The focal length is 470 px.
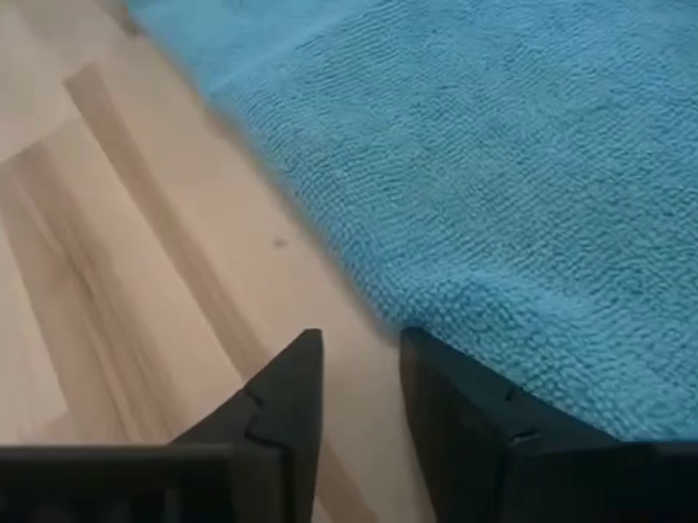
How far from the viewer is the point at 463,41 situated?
153 mm

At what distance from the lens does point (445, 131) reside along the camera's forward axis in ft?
0.450

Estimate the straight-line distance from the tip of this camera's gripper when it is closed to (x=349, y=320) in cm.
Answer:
0.9

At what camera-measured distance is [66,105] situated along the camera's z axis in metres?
0.176

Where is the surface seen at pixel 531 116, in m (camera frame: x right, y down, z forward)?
(0.050, -0.040, 0.134)

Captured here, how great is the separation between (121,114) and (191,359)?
10.3cm

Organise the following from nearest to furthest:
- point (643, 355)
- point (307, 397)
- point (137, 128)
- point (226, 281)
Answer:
point (307, 397) → point (643, 355) → point (226, 281) → point (137, 128)

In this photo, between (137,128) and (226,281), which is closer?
(226,281)

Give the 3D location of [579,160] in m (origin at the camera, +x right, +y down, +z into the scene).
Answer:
(0.059, -0.026, 0.125)

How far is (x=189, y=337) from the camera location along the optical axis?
12.1 centimetres

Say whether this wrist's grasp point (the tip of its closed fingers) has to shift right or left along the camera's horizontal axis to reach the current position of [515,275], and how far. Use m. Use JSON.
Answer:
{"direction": "right", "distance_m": 0.036}

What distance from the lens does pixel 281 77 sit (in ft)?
0.524

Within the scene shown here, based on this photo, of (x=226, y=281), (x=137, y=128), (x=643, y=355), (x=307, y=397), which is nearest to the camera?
(x=307, y=397)

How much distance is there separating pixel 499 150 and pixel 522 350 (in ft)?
0.185

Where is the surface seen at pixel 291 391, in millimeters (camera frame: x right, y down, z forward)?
(-9, 20, 71)

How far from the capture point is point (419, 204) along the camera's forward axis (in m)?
0.127

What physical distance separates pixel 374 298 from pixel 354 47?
9.3cm

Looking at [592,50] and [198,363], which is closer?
[198,363]

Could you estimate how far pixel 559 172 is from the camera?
12.5 cm

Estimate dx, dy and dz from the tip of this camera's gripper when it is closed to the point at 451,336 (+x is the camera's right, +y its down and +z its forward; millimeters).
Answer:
(20, -2, -1)

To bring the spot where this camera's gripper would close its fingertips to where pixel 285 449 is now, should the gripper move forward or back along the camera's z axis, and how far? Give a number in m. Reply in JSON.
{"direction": "back", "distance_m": 0.054}

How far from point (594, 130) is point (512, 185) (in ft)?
0.088

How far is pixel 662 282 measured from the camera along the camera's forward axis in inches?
4.26

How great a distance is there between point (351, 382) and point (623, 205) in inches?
3.06

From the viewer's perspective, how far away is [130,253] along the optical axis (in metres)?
0.138
